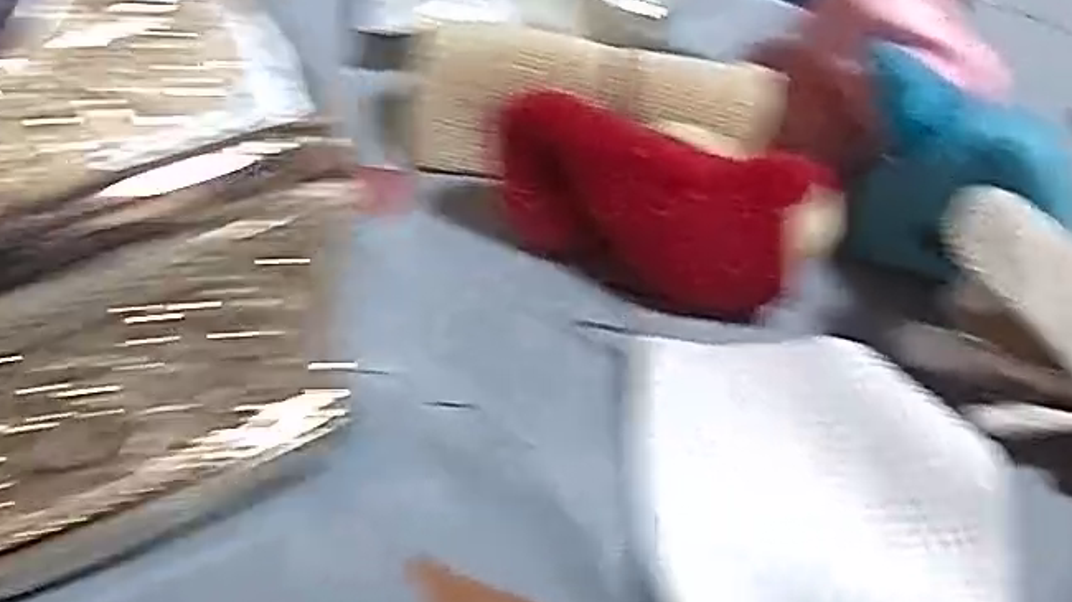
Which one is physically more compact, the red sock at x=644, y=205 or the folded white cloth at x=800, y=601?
the red sock
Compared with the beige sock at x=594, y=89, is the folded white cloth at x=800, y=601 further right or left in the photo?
right
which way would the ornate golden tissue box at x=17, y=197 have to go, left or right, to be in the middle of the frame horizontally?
right
